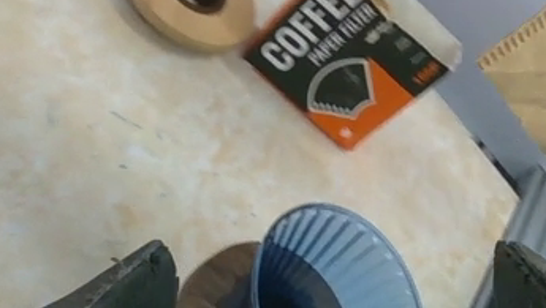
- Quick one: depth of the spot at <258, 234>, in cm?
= 53.9
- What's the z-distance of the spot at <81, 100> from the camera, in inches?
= 19.7
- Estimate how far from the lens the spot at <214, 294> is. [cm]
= 31.5
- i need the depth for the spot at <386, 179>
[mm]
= 664
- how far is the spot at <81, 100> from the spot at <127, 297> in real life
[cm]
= 40.7
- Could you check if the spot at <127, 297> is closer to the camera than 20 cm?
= yes
